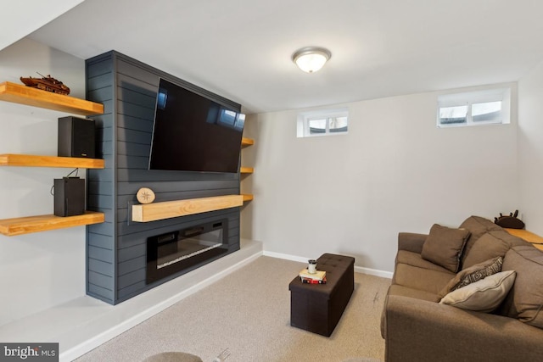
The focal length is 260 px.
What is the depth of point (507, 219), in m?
2.809
